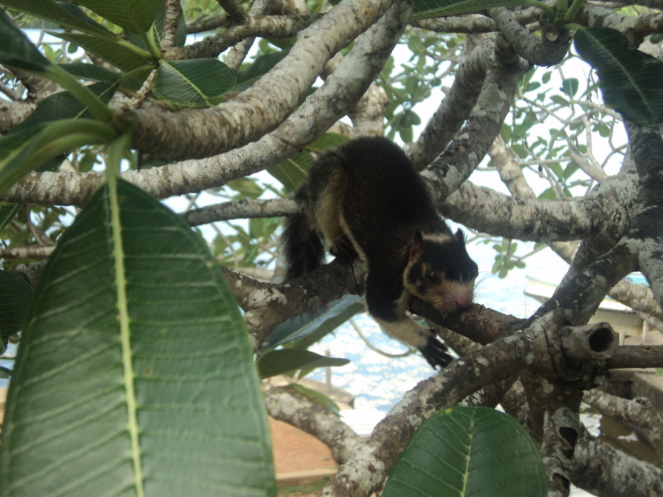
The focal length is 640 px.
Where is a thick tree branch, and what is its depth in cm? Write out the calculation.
Location: (541, 212)
Opposite edges: (442, 212), (629, 211)
Size in the image = √((629 − 442)² + (212 − 211)²) = 187 px
Actual size ≈ 25.9 cm
Distance = focal length × actual size ÷ size in the image = 640 × 25.9 ÷ 187 = 88.6 cm
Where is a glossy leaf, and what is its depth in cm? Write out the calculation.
Location: (108, 49)
Opposite edges: (49, 31), (151, 63)
Size in the image = √((151 − 49)² + (63 − 31)²) = 107 px
Actual size ≈ 10.6 cm
Distance = focal length × actual size ÷ size in the image = 640 × 10.6 ÷ 107 = 63.4 cm
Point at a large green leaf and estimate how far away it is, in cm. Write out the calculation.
Location: (66, 106)
Opposite edges: (13, 131), (119, 84)
Size in the image = √((119 − 13)² + (131 − 84)²) = 116 px
Actual size ≈ 10.6 cm
Distance = focal length × actual size ÷ size in the image = 640 × 10.6 ÷ 116 = 58.5 cm
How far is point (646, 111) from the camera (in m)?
0.600
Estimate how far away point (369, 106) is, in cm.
118.6
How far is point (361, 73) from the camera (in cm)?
61.5
